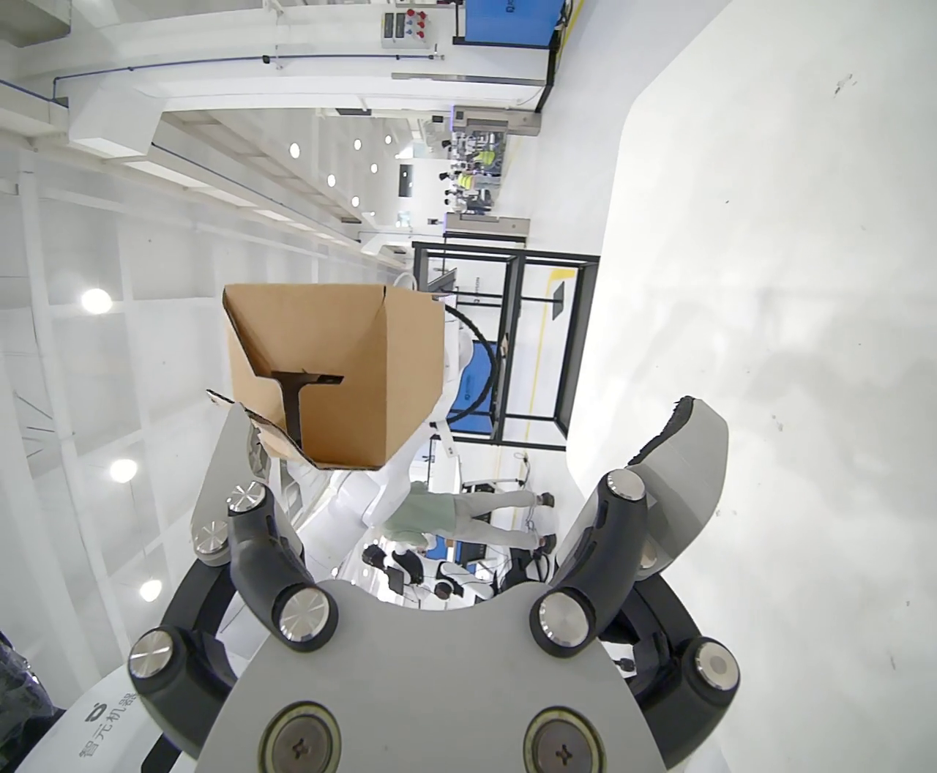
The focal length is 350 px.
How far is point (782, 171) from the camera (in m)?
0.223
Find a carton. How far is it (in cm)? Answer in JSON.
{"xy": [365, 365], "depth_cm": 15.9}
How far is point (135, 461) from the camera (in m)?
3.283
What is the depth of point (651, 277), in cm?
40.3
